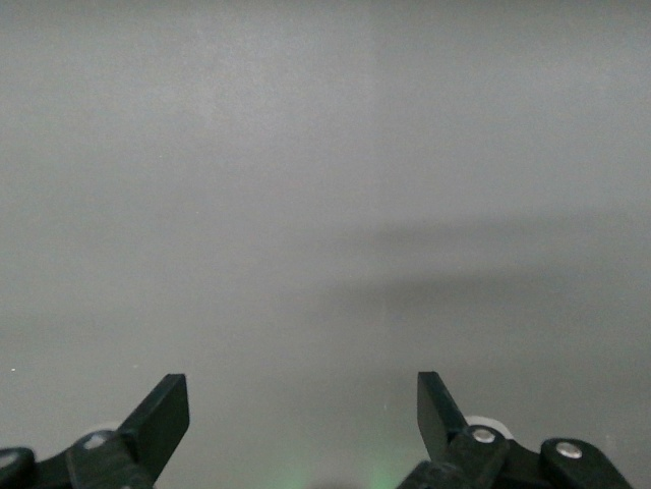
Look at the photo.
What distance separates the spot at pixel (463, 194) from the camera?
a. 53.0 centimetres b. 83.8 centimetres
a
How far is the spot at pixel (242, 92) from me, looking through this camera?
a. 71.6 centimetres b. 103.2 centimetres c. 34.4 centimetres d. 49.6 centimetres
d
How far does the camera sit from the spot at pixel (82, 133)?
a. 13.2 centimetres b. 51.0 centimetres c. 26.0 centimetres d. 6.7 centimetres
b
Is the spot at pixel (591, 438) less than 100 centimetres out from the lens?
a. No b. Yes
b
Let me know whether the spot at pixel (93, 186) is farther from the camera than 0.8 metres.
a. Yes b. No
b
